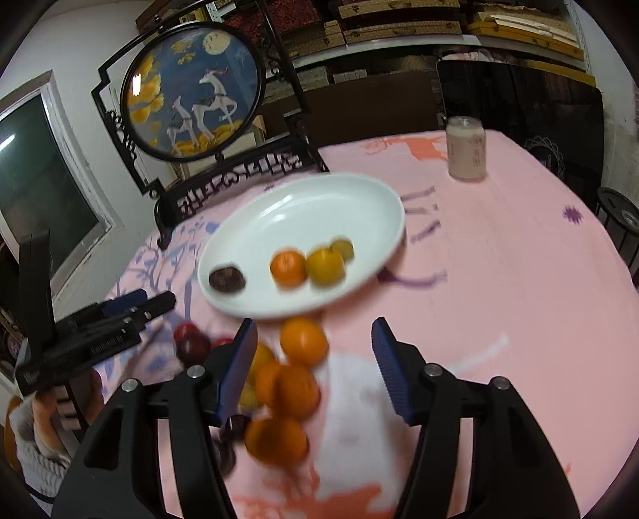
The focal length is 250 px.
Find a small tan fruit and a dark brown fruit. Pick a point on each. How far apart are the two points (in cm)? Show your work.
Small tan fruit: at (343, 248), depth ≈ 24.0 cm
Dark brown fruit: at (226, 278), depth ≈ 25.7 cm
Difference across the image ≈ 12.9 cm
Depth difference = 25.7 - 24.0 = 1.7 cm
Distance = sqrt(difference across the image^2 + depth difference^2) = sqrt(12.9^2 + 1.7^2) = 13.0 cm
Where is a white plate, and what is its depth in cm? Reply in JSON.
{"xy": [319, 208], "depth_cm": 35.0}
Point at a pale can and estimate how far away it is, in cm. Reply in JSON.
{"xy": [466, 148], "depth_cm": 27.5}
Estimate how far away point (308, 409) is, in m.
0.147
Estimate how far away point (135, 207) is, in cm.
110.0
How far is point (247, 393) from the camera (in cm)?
16.5
